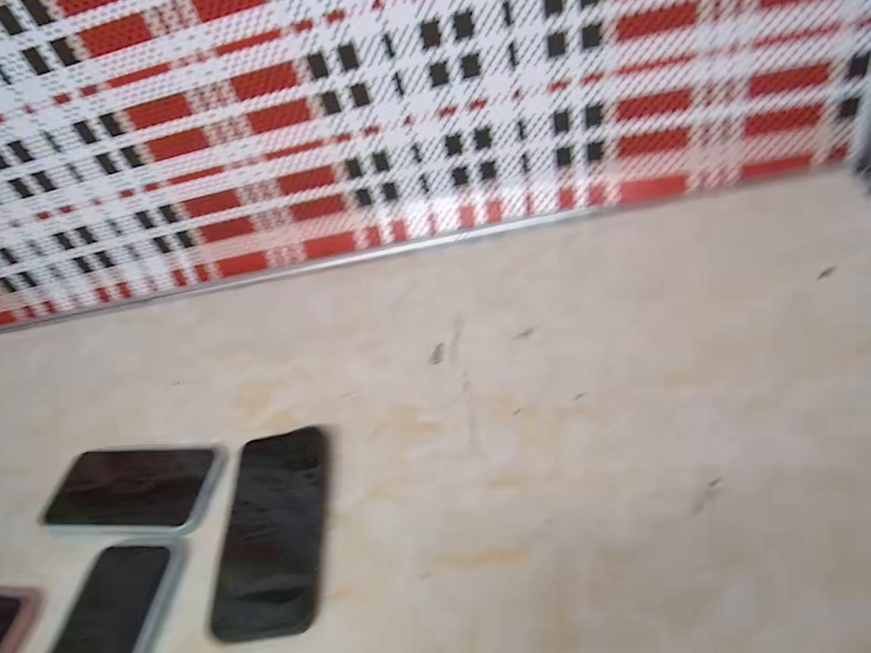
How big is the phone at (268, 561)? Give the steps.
Physical span: about 14.2 cm
Opposite edges: (261, 637), (280, 435)
Span in the image = sqrt((280 - 261)^2 + (637 - 435)^2) = 203 px
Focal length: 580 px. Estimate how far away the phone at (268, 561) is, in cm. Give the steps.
Distance = focal length * physical span / span in the image = 580 * 14.2 / 203 = 40.6 cm
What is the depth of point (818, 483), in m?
0.341
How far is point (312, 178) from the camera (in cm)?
62.5
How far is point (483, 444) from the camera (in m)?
0.421
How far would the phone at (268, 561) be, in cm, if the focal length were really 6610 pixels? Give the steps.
Distance = focal length * physical span / span in the image = 6610 * 14.2 / 203 = 462.4 cm
